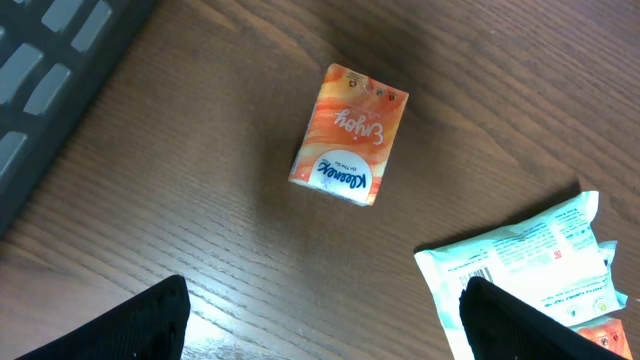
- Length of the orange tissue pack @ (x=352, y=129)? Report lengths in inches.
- around 2.9 inches
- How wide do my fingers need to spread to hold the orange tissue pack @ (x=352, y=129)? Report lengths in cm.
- Around 5.1 centimetres, I'd say.
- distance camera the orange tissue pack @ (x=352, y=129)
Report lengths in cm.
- It's roughly 19.3 centimetres from the lens.
